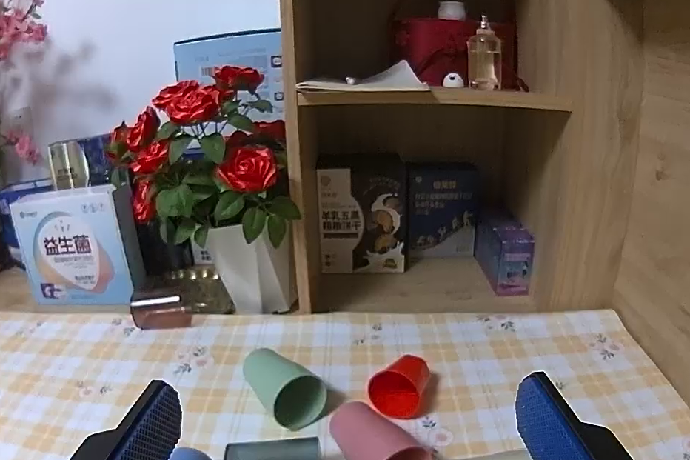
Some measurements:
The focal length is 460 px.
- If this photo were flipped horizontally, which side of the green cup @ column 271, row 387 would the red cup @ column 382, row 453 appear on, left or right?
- left
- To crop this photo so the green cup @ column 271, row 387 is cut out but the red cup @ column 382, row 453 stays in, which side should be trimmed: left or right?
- left
